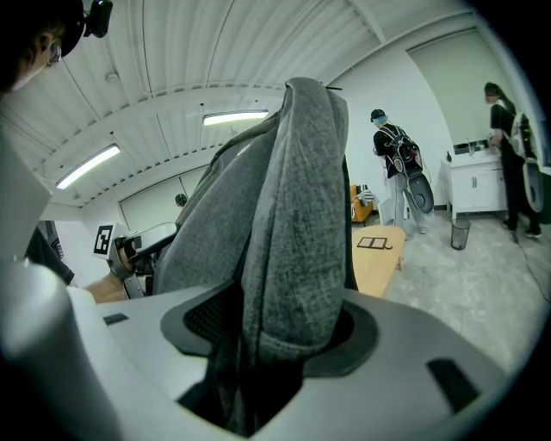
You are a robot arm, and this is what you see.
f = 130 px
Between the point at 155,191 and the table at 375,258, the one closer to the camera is the table at 375,258.
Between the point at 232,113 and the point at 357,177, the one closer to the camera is the point at 232,113.
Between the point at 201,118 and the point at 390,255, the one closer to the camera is the point at 390,255.
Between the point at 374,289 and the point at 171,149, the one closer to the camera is the point at 374,289.
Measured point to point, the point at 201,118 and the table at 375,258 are 2.8 m apart.
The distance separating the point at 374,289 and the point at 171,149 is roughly 3.4 m.
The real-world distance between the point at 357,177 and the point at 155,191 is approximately 4.3 m.
